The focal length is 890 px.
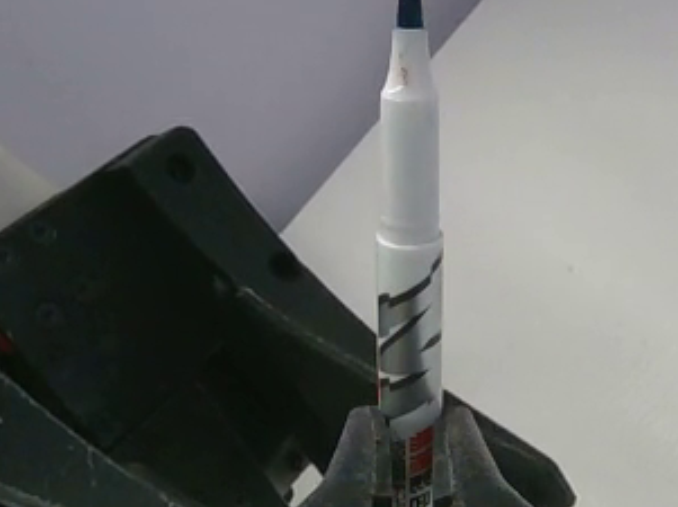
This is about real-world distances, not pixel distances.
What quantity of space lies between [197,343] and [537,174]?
14.42 inches

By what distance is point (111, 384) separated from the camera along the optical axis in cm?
19.9

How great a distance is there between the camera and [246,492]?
211mm

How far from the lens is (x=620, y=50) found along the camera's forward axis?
1.783ft

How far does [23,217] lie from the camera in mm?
200

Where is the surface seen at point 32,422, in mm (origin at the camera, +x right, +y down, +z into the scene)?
(-57, 32, 168)

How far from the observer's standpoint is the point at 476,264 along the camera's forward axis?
0.53m

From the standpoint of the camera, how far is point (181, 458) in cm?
20.4

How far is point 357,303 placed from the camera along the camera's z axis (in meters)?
0.60

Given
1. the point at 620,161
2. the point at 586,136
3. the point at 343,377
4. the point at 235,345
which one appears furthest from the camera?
the point at 586,136

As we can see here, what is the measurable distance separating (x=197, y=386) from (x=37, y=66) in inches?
20.58

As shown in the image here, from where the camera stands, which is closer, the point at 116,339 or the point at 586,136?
the point at 116,339

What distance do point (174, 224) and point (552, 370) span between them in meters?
0.29

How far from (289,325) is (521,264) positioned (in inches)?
12.89

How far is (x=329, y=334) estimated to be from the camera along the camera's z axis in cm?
19.4

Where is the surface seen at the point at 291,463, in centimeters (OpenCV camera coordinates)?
(-1.2, 5.4, 22.8)

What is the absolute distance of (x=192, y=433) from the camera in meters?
0.21

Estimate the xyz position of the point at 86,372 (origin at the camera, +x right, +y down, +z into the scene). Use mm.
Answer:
(-54, 26, 196)

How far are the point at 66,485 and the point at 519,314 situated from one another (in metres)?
0.35

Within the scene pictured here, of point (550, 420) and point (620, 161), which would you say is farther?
point (620, 161)

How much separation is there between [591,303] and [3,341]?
324 millimetres

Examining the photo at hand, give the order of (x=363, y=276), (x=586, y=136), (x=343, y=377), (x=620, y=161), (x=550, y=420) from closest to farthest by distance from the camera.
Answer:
1. (x=343, y=377)
2. (x=550, y=420)
3. (x=620, y=161)
4. (x=586, y=136)
5. (x=363, y=276)

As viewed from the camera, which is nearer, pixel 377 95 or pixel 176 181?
pixel 176 181
